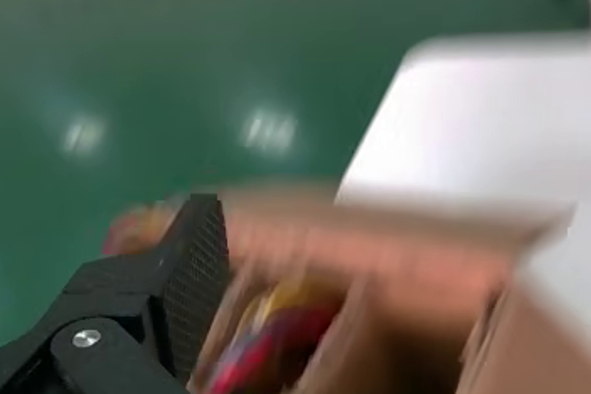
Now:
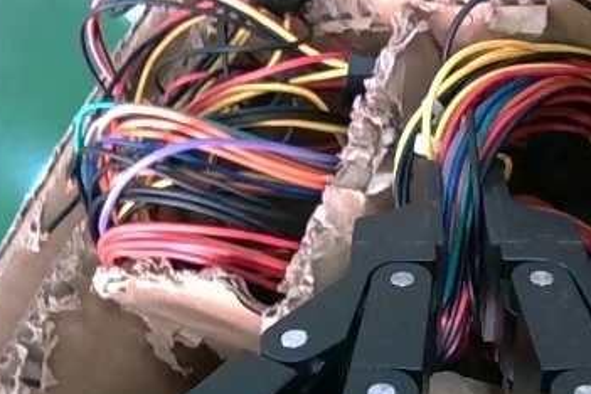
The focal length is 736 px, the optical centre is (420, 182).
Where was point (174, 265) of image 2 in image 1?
hidden
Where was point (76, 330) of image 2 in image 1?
hidden
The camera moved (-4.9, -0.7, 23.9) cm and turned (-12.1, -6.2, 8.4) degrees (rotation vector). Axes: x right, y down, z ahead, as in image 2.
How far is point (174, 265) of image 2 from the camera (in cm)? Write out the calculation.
Same point in image 1: hidden, so can't triangulate
Depth by eye ≈ 18.7 cm
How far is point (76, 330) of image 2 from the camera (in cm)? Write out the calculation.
Same point in image 1: hidden, so can't triangulate
Depth by eye ≈ 20.6 cm
